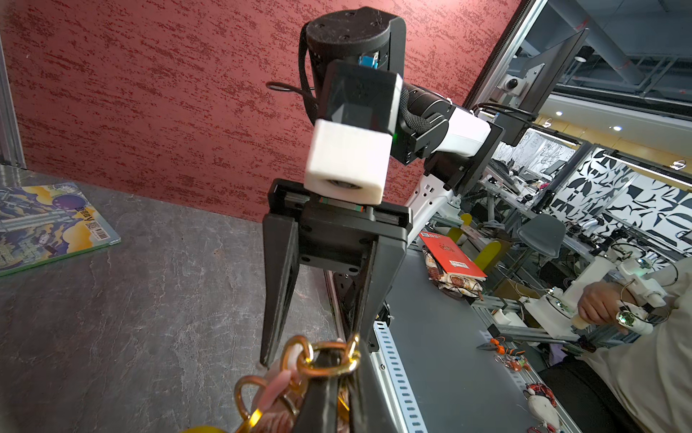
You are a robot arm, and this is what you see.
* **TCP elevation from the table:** 13.2 in
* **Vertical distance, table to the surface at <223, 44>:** 14.1 in
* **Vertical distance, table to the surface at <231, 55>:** 13.6 in
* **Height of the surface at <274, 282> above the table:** 12.1 in
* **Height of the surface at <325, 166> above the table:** 15.2 in
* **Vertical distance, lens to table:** 16.4 in
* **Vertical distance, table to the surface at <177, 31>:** 13.6 in
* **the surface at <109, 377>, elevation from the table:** 0.0 in
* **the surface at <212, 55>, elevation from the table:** 13.0 in
